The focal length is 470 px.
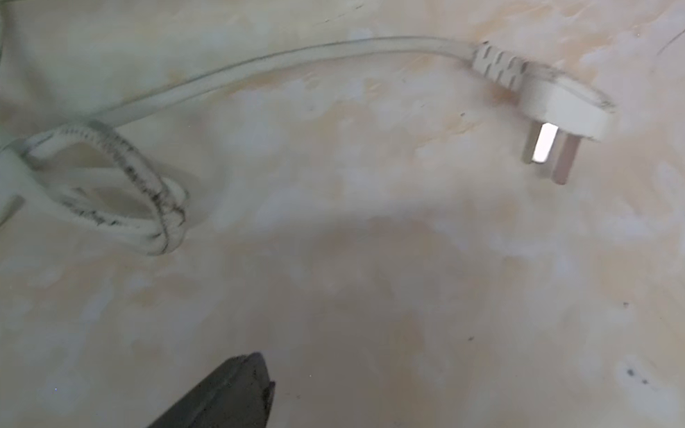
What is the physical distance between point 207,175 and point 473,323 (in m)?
0.125

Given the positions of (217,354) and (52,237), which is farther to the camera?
(52,237)

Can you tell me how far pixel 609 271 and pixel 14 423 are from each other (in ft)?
0.708

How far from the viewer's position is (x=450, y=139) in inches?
7.94

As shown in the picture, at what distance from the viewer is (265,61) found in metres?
0.228

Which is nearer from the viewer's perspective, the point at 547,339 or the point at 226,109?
the point at 547,339

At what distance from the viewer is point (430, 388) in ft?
0.585

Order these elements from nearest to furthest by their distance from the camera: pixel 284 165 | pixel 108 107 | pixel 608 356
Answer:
pixel 608 356, pixel 284 165, pixel 108 107

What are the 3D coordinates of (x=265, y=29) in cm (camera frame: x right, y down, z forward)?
(-3.7, -8.6, 23.7)

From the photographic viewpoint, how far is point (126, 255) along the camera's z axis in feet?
0.712

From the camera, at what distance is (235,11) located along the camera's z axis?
0.244m

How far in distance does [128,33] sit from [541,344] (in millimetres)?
232

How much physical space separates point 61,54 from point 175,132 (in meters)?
0.073

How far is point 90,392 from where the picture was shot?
205mm

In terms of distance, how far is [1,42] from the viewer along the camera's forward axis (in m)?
0.253

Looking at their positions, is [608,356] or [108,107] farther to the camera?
[108,107]

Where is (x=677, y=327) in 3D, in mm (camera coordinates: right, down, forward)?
(128, 43, 162)

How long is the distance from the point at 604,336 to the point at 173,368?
0.158 meters

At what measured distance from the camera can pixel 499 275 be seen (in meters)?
0.182

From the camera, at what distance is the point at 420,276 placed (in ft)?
0.621

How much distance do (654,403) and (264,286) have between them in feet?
0.495

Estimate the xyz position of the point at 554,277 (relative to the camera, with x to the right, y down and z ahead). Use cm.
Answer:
(8.4, 2.5, 17.7)

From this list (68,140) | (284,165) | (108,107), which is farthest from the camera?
(108,107)
